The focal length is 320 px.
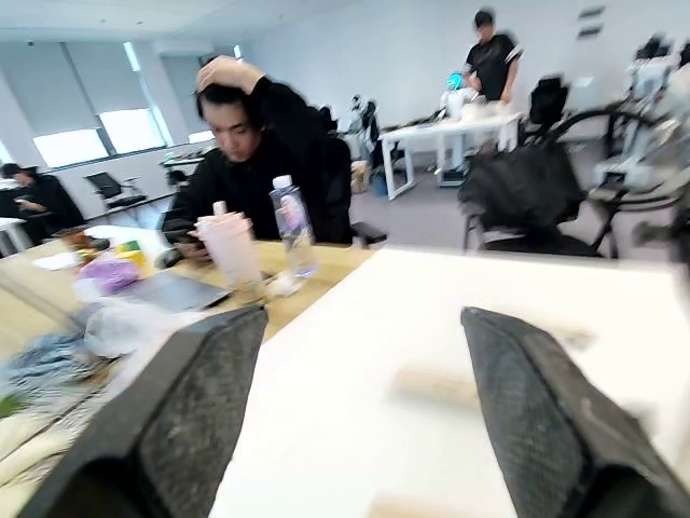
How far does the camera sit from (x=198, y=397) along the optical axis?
2.50 inches

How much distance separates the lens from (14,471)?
0.309 metres

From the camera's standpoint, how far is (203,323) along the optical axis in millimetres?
76

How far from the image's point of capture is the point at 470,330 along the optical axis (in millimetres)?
91

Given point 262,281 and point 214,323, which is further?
point 262,281

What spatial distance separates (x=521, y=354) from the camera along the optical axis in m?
0.067

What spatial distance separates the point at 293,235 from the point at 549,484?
24.07 inches

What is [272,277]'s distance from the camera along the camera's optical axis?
2.286 feet

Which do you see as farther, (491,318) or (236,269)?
(236,269)

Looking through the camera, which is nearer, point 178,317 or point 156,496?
point 156,496

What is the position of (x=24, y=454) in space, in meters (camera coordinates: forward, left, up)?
(0.326, 0.339, -0.175)

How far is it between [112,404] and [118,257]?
0.992 meters

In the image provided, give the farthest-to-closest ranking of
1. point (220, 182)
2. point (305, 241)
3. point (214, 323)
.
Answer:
point (220, 182)
point (305, 241)
point (214, 323)

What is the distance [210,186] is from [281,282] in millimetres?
520

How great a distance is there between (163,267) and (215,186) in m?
0.292

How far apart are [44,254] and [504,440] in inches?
60.00

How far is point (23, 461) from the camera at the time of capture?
321 mm

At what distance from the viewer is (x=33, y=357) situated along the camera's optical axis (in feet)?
1.793

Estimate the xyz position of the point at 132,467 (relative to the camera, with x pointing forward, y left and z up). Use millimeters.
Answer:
(48, 33, -27)

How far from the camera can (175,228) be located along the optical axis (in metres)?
0.929

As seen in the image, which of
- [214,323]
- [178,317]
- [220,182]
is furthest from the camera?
[220,182]

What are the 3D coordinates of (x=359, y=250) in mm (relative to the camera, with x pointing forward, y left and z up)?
(749, -11, 75)
